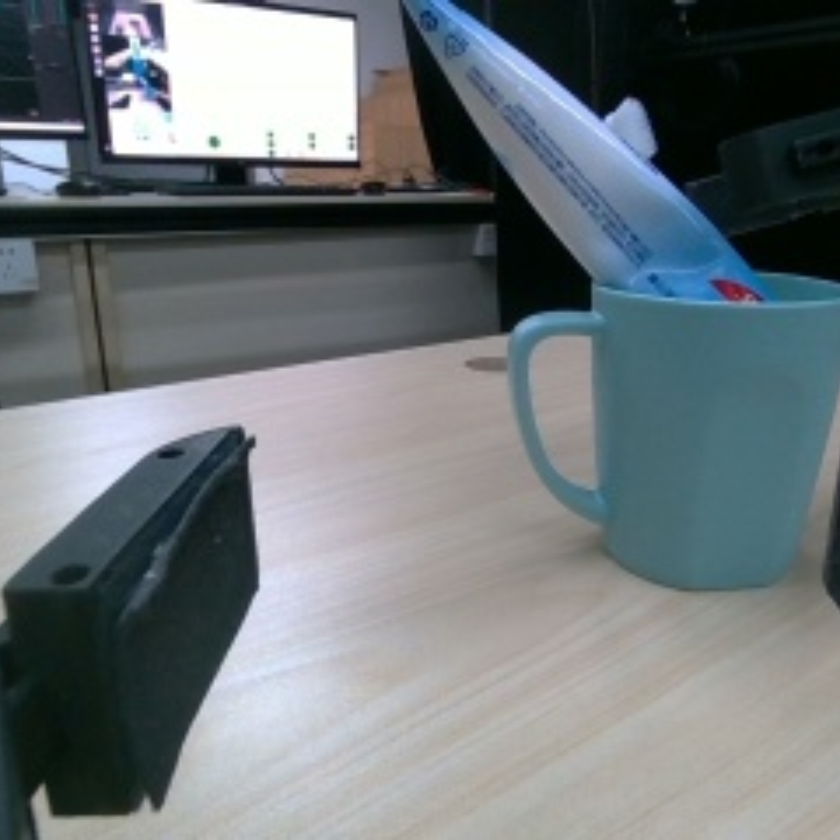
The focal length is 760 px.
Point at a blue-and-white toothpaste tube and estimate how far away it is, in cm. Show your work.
Location: (649, 246)
Edges: (533, 203), (607, 129)
Span in the image = √((607 − 533)² + (203 − 129)²) = 105 px
Physical span ≈ 3.5 cm
Distance = focal length × physical span ÷ span in the image = 760 × 3.5 ÷ 105 = 25.3 cm
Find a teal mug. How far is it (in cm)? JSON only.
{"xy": [715, 379], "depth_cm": 23.8}
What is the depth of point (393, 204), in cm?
131.2
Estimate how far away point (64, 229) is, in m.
1.067
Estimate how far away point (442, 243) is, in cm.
181.1
